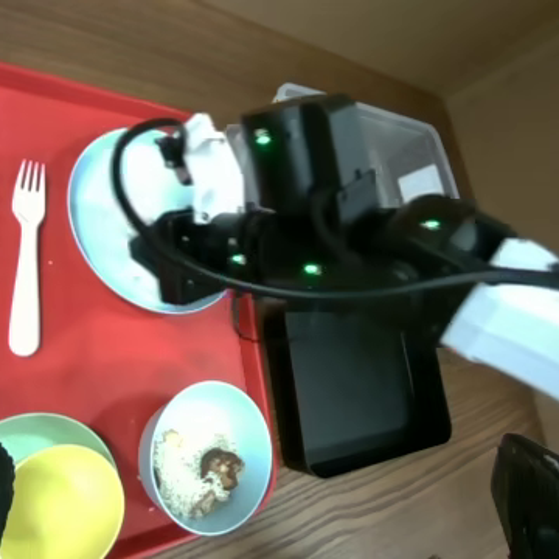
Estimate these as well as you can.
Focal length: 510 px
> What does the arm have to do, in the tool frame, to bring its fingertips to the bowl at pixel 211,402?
left: 38 millimetres, down: 239 millimetres, forward: 303 millimetres
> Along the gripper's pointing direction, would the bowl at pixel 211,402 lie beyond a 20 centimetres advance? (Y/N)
Y
